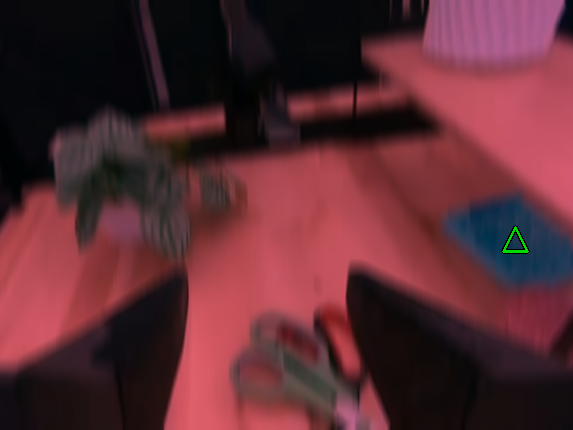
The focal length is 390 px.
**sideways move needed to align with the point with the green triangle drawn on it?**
right 26.6 cm

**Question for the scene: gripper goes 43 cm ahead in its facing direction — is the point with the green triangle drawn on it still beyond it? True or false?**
false

